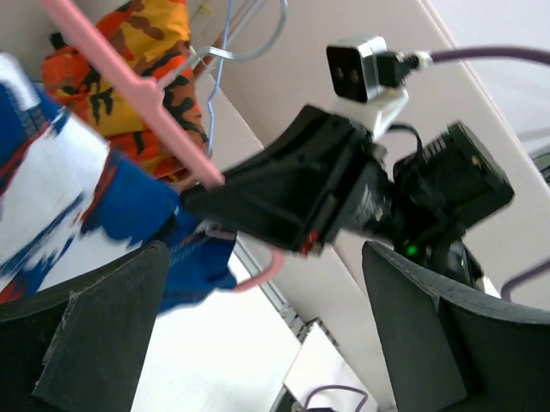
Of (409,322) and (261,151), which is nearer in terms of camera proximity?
(409,322)

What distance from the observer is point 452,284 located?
0.093 metres

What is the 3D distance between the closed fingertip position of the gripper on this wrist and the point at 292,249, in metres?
0.092

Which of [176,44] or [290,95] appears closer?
[176,44]

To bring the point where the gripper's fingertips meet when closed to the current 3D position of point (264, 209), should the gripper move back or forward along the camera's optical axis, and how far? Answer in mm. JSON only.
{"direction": "forward", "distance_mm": 80}

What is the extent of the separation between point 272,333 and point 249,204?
55.7 cm

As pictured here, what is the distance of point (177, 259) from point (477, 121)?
596mm

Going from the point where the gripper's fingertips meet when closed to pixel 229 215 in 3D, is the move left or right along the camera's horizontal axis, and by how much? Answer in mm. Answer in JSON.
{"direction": "left", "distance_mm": 26}

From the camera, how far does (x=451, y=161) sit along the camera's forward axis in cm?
24.8

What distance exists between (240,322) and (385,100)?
54.4 cm

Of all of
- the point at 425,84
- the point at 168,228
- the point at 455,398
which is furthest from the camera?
the point at 425,84

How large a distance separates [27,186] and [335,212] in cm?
18.9

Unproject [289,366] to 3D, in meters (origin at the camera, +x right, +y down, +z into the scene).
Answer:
(0.025, 0.328, 0.702)

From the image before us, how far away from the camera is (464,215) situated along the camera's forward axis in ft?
0.865

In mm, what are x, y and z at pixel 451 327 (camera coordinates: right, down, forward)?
(38, 25, 72)

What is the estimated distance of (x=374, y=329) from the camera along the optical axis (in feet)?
2.597

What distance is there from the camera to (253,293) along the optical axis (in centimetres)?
72.5

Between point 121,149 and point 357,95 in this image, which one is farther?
point 121,149

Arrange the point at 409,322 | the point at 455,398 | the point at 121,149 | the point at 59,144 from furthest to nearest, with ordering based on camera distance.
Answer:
the point at 121,149
the point at 59,144
the point at 409,322
the point at 455,398

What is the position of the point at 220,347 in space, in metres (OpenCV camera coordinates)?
(-0.103, 0.247, 0.607)

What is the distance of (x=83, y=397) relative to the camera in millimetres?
85

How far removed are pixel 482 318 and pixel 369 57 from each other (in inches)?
8.13

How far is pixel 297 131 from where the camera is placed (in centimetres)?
24.5

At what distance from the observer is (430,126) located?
2.087ft

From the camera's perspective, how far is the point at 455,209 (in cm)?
26.4

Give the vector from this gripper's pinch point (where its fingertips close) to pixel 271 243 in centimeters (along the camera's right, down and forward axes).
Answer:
(0.2, 0.7, 8.7)

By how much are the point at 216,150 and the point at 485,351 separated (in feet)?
2.479
